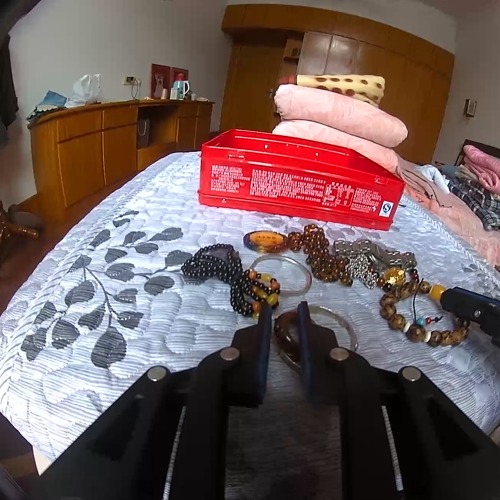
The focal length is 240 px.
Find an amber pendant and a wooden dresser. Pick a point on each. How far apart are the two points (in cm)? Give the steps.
Amber pendant: pixel (264, 240), depth ≈ 19.9 cm
Wooden dresser: pixel (101, 138), depth ≈ 108.5 cm
Offset in the image plane ≈ 141.5 cm
Depth offset = 108.5 − 19.9 = 88.6 cm
Total distance = √(offset in the image plane² + depth offset²) = √(141.5² + 88.6²) = 166.9 cm
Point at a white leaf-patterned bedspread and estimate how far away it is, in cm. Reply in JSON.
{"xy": [136, 214], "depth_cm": 21.1}
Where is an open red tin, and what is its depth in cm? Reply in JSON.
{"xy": [301, 184], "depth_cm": 24.7}
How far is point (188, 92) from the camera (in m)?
1.97
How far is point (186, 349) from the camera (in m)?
0.11
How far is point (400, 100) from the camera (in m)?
2.62
